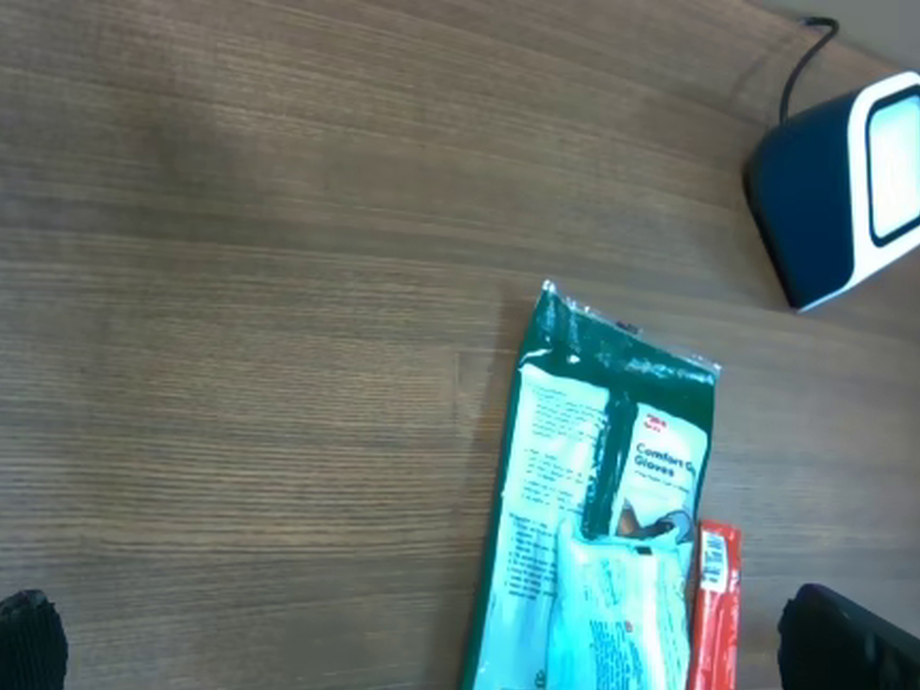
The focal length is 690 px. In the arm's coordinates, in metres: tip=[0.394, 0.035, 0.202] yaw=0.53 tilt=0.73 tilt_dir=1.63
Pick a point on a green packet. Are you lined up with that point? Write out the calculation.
Green packet: pixel (614, 397)
Spot straight below the gripper: (224, 548)
Error right in the image ~ 0.197 m
Error up in the image ~ 0.078 m
Image right, in the arm's axes = (cos(yaw), sin(yaw)) = (cos(0.53), sin(0.53)) = (0.863, 0.506)
Image up, in the arm's axes = (-sin(yaw), cos(yaw)) = (-0.506, 0.863)
Move = error right * image right + error up * image up = 0.197 * (0.863, 0.506) + 0.078 * (-0.506, 0.863) = (0.131, 0.167) m
Goal = tip + move = (0.394, 0.035) + (0.131, 0.167) = (0.525, 0.202) m
Length of the move = sqrt(0.131**2 + 0.167**2) = 0.212 m
Lined up (within 0.02 m)? 0.212 >= 0.02, so no
